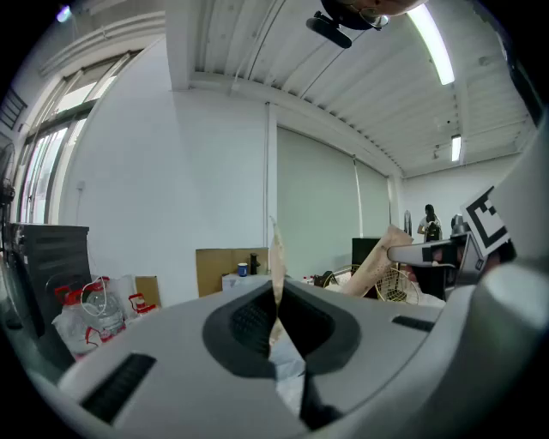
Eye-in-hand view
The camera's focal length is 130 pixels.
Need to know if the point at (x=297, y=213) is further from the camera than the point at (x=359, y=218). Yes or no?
no
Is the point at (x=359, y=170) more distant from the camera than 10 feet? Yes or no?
no
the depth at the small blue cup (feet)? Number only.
3.0
